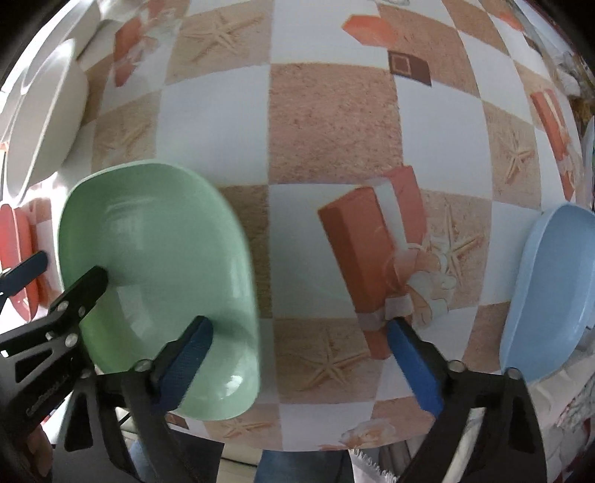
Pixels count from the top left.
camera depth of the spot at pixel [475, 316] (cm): 12.6
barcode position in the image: not found
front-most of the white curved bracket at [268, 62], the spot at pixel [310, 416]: can't see any white curved bracket
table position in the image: [327, 122]
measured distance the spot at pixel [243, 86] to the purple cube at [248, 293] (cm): not in this picture
